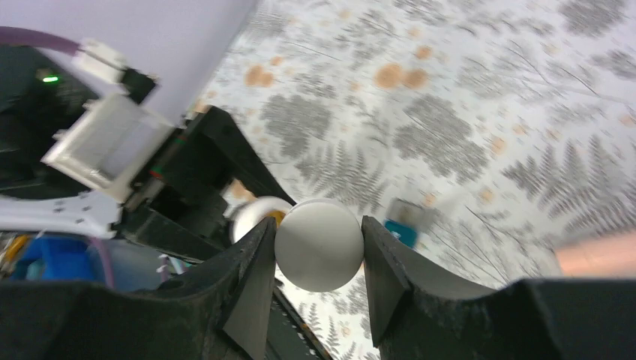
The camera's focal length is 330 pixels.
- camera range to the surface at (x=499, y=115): 0.366m
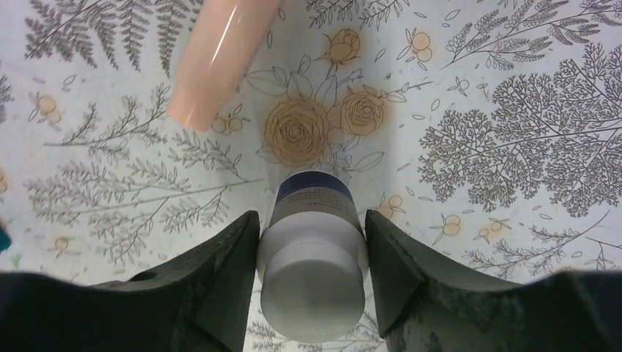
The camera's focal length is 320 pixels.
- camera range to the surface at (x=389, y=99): 0.191m
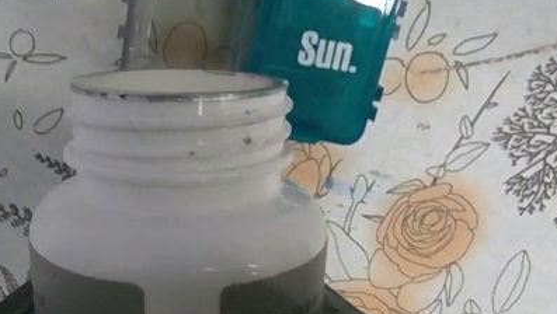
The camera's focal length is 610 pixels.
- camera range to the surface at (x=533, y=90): 0.164m
